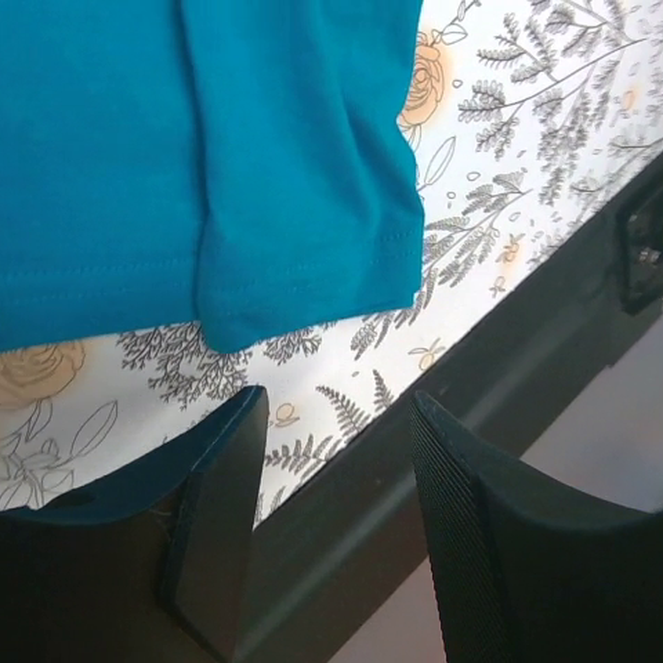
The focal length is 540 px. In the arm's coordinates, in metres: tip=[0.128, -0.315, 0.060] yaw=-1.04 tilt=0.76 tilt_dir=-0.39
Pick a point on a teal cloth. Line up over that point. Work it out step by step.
Teal cloth: at (133, 165)
Where the gripper would land: (260, 348)
Gap right in the image ~ -0.032 m
Gap up in the image ~ 0.060 m
Image right, in the arm's axes = (cos(yaw), sin(yaw)) = (cos(-1.04), sin(-1.04)) = (0.506, -0.862)
Image up, in the arm's axes = (-sin(yaw), cos(yaw)) = (0.862, 0.506)
Move = gap right * image right + gap up * image up = -0.032 * (0.506, -0.862) + 0.060 * (0.862, 0.506) = (0.036, 0.058) m
Target = tip + move = (0.128, -0.315) + (0.036, 0.058) = (0.164, -0.257) m
Distance to move = sqrt(0.036**2 + 0.058**2) = 0.068 m
Already lined up (within 0.02 m)? 0.068 >= 0.02, so no
